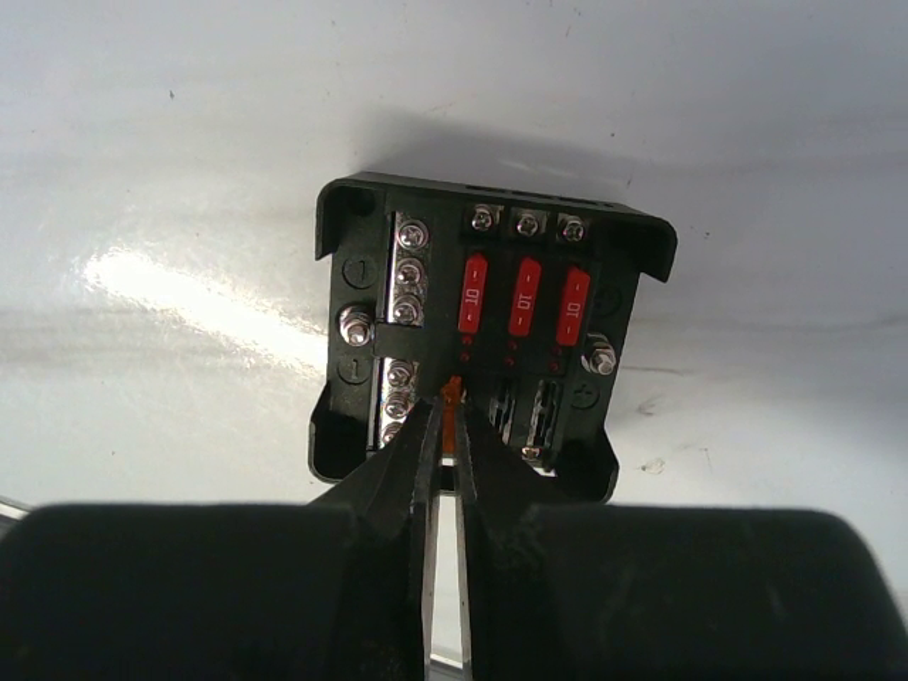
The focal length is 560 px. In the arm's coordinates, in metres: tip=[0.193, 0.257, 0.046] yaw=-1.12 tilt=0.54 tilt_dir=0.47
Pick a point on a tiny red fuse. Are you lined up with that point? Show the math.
Tiny red fuse: pixel (575, 291)
Going straight down, the gripper lands at: (443, 364)
Gap right in the image ≈ 0.036 m
Gap up in the image ≈ 0.031 m
Image right, in the arm's axes = (cos(yaw), sin(yaw)) = (cos(-1.12), sin(-1.12)) = (0.436, -0.900)
Image up, in the arm's axes = (-sin(yaw), cos(yaw)) = (0.900, 0.436)
Move = gap right × image right + gap up × image up = 0.036 × (0.436, -0.900) + 0.031 × (0.900, 0.436) = (0.044, -0.019) m
New position = tip + move = (0.193, 0.257) + (0.044, -0.019) = (0.237, 0.238) m
Length of the move = √(0.044² + (-0.019)²) = 0.048 m
Lined up (within 0.02 m)? 0.048 ≥ 0.02, so no
